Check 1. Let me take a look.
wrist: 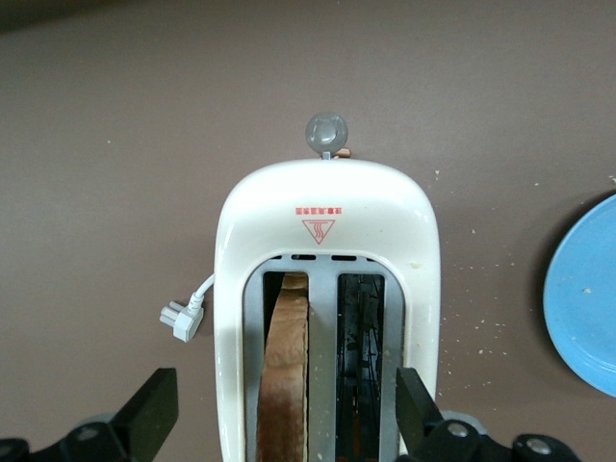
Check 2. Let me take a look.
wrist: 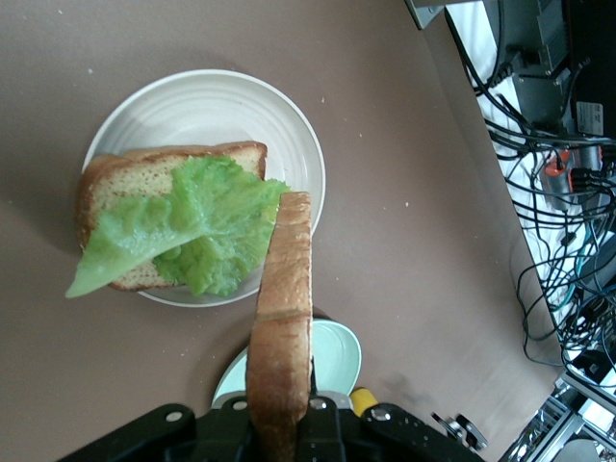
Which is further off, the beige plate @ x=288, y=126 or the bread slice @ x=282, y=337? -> The beige plate
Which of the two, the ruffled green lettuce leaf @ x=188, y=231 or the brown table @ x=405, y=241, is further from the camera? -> The brown table
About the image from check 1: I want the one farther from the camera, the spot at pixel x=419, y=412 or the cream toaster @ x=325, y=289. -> The cream toaster @ x=325, y=289
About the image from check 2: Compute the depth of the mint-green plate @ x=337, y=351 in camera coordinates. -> 0.494 m
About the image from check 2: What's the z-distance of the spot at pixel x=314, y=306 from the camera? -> 0.454 m
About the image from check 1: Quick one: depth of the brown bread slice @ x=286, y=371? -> 0.158 m
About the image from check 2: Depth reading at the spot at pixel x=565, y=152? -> 0.606 m
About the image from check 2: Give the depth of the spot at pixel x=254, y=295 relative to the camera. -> 0.399 m
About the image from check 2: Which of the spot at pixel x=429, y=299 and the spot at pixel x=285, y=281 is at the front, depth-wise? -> The spot at pixel x=285, y=281
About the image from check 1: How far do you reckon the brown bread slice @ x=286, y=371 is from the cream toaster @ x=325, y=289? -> 0.059 m
